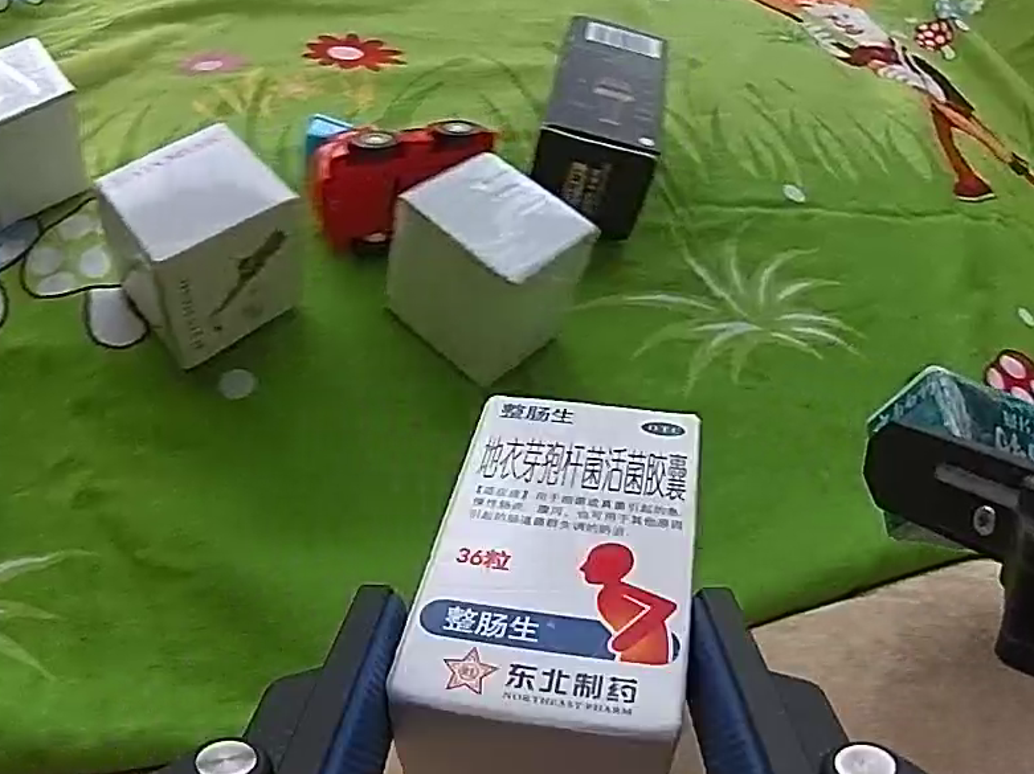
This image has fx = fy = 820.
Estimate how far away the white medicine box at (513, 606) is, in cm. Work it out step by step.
Physical size ≈ 3.8 cm
Edges: (417, 592), (689, 633)
Apparent size = sqrt((689 - 417)^2 + (633 - 592)^2) = 275 px
Distance from the camera = focal length * physical size / apparent size = 820 * 3.8 / 275 = 11.3 cm
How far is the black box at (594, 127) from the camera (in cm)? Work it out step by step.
Physical size ≈ 3.7 cm
Edges: (543, 114), (658, 145)
Apparent size = sqrt((658 - 543)^2 + (145 - 114)^2) = 119 px
Distance from the camera = focal length * physical size / apparent size = 820 * 3.7 / 119 = 25.5 cm
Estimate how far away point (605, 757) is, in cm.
10.3
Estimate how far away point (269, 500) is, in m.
0.187
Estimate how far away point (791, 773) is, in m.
0.076
